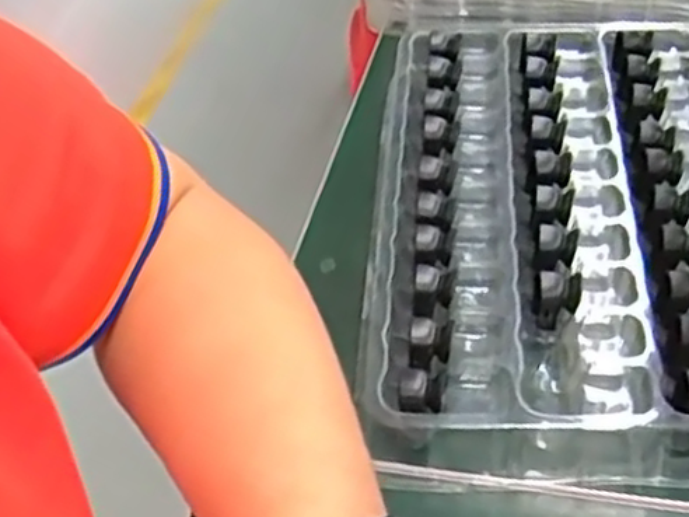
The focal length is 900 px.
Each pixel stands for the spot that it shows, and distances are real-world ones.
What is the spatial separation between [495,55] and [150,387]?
0.259 meters

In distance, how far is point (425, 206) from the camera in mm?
377

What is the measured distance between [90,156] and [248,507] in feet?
0.371

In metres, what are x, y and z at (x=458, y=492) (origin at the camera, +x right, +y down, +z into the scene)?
(0.041, 0.083, 0.315)

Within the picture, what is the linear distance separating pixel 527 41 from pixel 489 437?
0.220 m

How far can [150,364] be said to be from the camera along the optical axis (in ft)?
0.943

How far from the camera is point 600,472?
0.312 meters

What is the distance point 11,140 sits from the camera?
0.816ft

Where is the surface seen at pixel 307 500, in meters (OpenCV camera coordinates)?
(-0.009, 0.062, 0.228)

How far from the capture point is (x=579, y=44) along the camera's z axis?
0.462m

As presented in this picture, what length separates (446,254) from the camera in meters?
0.362

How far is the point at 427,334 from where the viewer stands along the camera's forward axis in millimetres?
332

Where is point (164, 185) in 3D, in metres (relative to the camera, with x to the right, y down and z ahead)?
(-0.058, -0.024, 0.307)

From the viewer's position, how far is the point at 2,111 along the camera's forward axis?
24.9cm

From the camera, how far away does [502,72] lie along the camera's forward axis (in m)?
0.448
